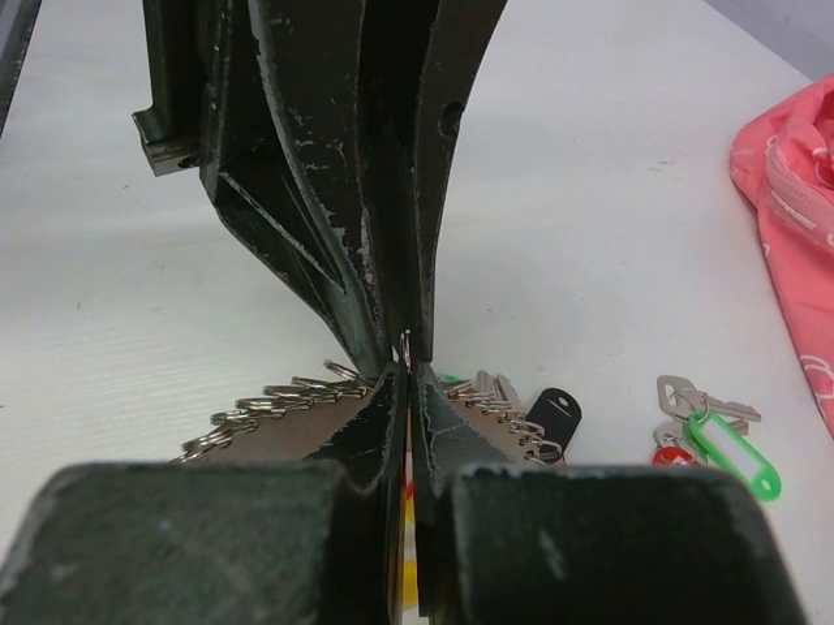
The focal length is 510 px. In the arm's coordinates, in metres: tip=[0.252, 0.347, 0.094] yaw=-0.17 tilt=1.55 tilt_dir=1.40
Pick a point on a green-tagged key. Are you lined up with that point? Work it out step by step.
Green-tagged key: at (734, 455)
Where the gripper would land if it went straight down: (385, 478)
Offset right in the picture ≈ 0.164 m
Offset up in the picture ≈ 0.015 m
Picture right, in the arm's axes = (cos(yaw), sin(yaw)) = (cos(-0.17), sin(-0.17)) = (0.986, -0.169)
Picture up, in the arm's axes = (-sin(yaw), cos(yaw)) = (0.169, 0.986)
Move = offset right × picture right + offset up × picture up = 0.164 × (0.986, -0.169) + 0.015 × (0.169, 0.986) = (0.164, -0.013) m
New position = tip + move = (0.252, 0.347) + (0.164, -0.013) = (0.416, 0.334) m
Distance to move = √(0.164² + (-0.013)²) = 0.165 m
Lined up (within 0.02 m)? 0.165 ≥ 0.02, so no
